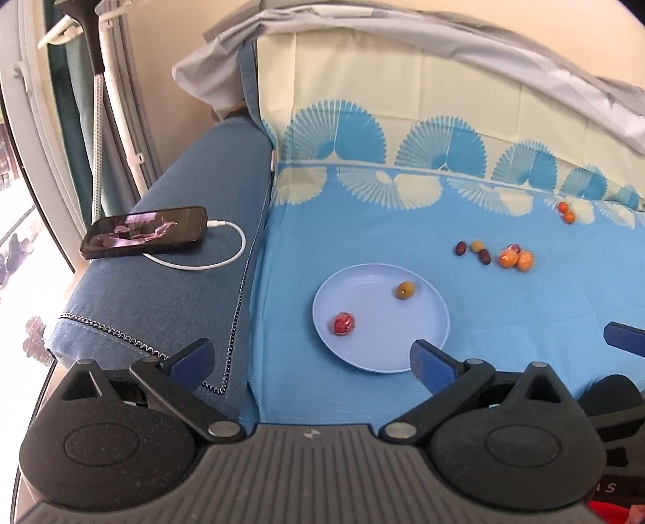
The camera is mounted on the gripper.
The spot at x=430, y=260 lies at roughly 533mm from the camera.
The spot at x=533, y=309 lies at roughly 430mm from the camera.
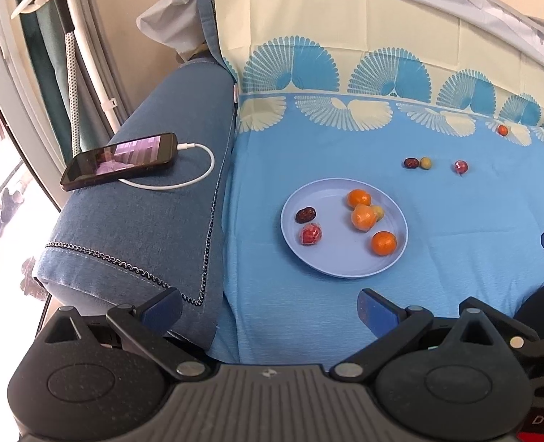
The spot at x=467, y=91 lies at roughly 629mm from the camera.
The spot at x=400, y=131 lies at roughly 606mm from the camera.
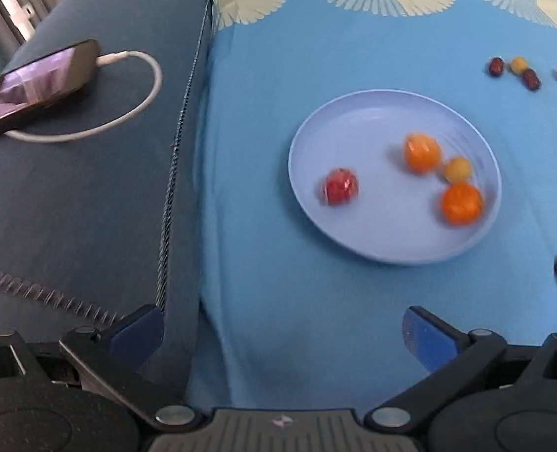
The spot at x=17, y=246 lies at roughly 173mm from the camera.
The spot at x=253, y=133 lies at roughly 379mm from the camera.
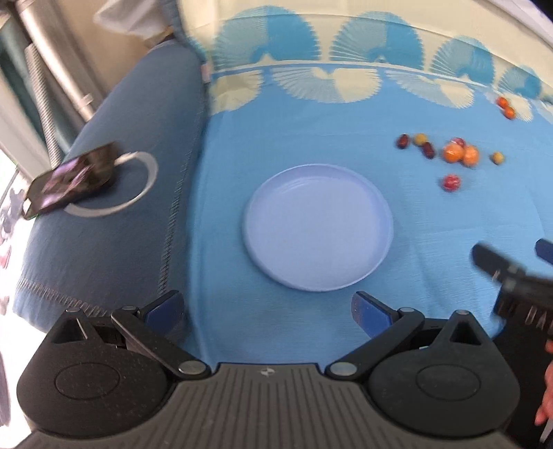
The spot at x=61, y=180 lies at roughly 240mm from the camera.
The spot at x=383, y=115 lies at roughly 466mm from the camera.
